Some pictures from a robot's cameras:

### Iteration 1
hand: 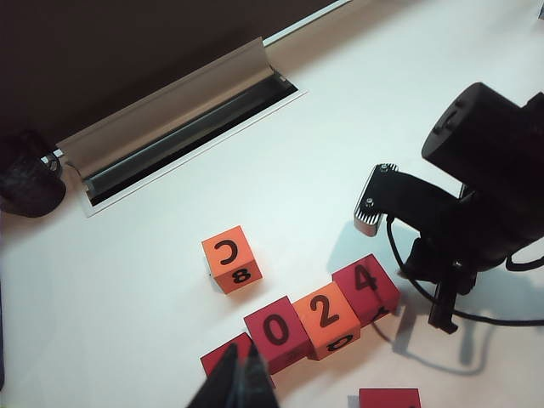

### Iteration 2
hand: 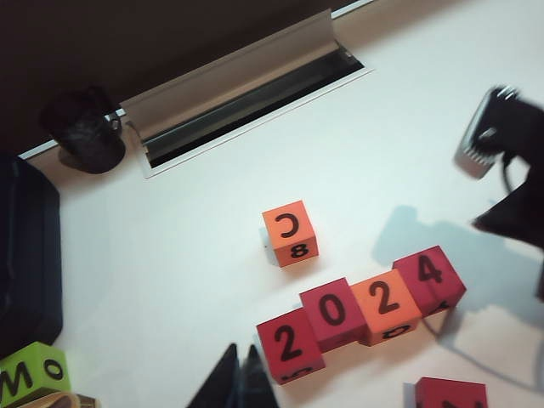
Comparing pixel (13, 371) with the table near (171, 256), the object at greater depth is the table near (171, 256).
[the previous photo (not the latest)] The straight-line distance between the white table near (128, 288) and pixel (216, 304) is 121 mm.
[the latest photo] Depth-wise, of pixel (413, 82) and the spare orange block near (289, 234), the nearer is the spare orange block near (289, 234).
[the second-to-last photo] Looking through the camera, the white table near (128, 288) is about 494 mm away.
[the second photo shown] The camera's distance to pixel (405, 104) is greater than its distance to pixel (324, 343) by 196 mm.
